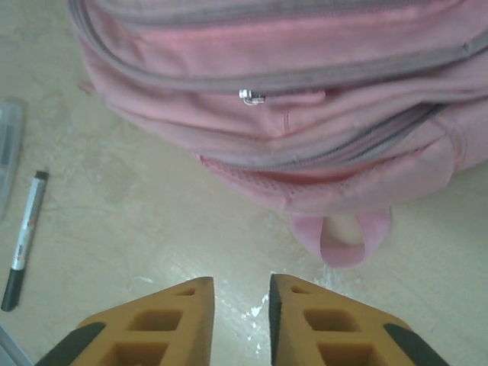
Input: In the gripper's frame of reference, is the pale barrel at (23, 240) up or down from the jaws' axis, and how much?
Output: The gripper should go 11.0 cm down.
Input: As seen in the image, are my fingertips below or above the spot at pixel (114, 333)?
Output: In the image, the fingertips are above the spot at pixel (114, 333).
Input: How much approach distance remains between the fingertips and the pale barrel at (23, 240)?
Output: 17.1 cm from the fingertips.
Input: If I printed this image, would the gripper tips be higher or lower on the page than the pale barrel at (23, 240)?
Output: In the image, the gripper tips appear lower than the pale barrel at (23, 240).
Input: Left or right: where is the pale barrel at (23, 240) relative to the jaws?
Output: Looks like left.
